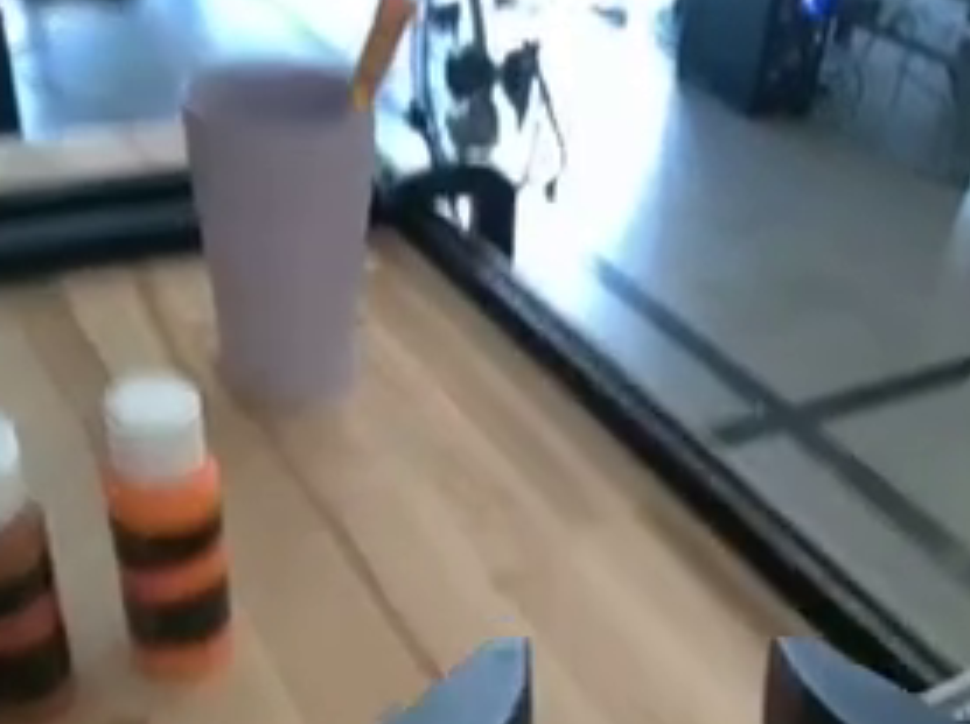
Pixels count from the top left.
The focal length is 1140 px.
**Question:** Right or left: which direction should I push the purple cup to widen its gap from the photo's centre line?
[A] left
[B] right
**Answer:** A

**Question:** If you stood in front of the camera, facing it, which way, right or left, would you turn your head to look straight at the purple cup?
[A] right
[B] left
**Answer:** A

